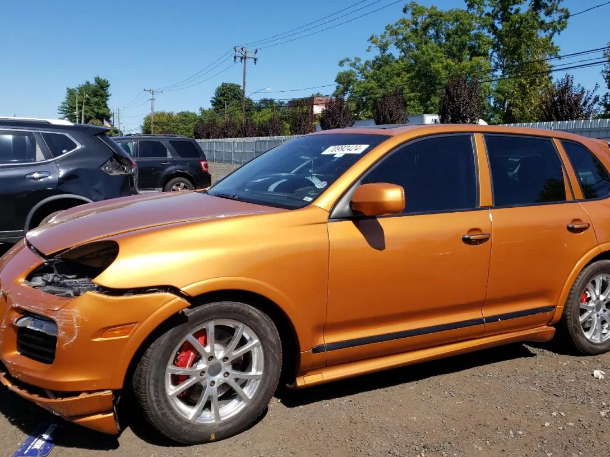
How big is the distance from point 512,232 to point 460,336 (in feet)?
2.59

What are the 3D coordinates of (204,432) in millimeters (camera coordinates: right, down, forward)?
(-517, 1055, 2935)

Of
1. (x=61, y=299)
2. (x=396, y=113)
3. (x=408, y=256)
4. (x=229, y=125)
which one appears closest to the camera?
(x=61, y=299)

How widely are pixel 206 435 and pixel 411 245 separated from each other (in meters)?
1.57

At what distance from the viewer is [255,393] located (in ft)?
10.0

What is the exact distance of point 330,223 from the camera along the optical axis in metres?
3.20

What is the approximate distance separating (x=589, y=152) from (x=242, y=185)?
2.81 metres

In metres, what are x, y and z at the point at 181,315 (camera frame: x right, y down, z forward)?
(-0.61, 0.43, 2.79)

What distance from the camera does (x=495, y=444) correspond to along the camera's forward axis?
3083 millimetres

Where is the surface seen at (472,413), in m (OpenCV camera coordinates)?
(1.03, 1.13, 3.43)

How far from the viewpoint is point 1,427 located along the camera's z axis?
10.3 feet

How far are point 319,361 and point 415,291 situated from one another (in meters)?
0.73

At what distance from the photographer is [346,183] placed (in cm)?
333

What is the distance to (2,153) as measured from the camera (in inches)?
267

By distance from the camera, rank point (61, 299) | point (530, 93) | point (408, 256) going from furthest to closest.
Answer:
point (530, 93), point (408, 256), point (61, 299)

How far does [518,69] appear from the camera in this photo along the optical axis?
5115cm

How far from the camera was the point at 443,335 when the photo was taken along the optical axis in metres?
3.60

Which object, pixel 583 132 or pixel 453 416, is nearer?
pixel 453 416

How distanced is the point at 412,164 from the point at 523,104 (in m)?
43.2

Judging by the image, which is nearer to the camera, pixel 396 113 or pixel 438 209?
pixel 438 209

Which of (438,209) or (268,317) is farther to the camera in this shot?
(438,209)

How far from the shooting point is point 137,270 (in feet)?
8.82

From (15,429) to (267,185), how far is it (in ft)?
6.69
